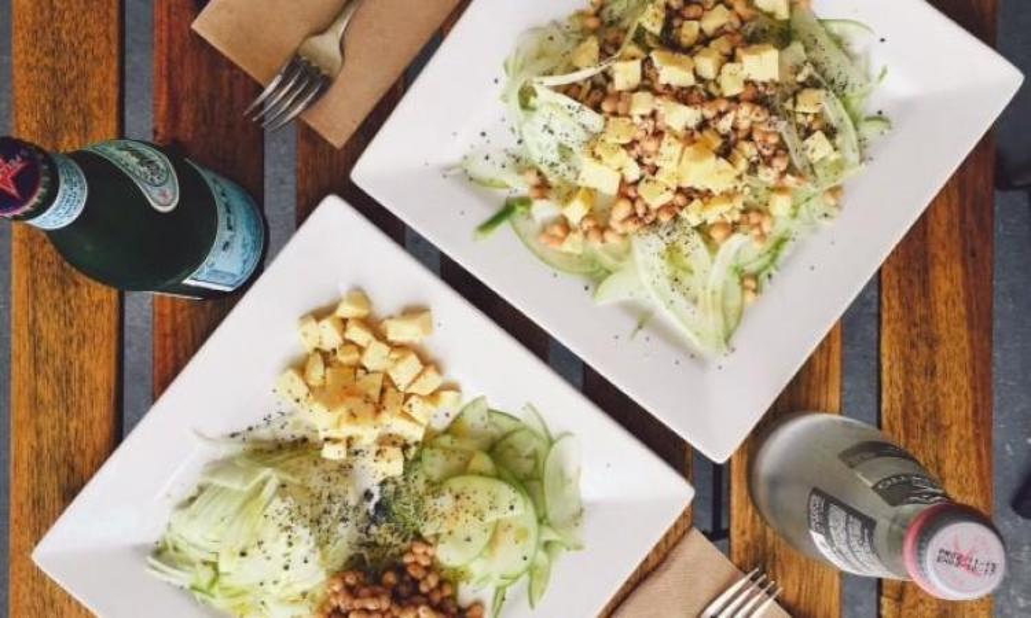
estimated width of the bottle cap at (954, 552): 4.0 centimetres.
depth reading for the bottle cap at (954, 552): 56.5 centimetres.
3D distance between the bottle cap at (954, 552) and the fork tines at (289, 94): 34.2 centimetres.
the bottle label at (230, 238) z distance from camera: 64.7 centimetres.
